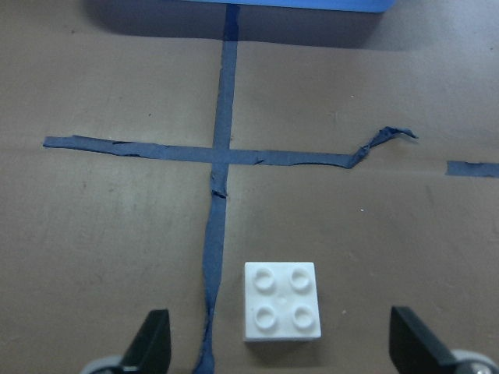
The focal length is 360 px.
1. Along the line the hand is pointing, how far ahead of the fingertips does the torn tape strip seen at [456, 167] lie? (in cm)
Around 6.6 cm forward.
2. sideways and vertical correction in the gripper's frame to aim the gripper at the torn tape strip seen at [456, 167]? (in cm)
It's 11.2 cm right and 6.2 cm up in the gripper's frame.
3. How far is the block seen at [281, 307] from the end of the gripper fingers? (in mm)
I'd put it at 6 mm.
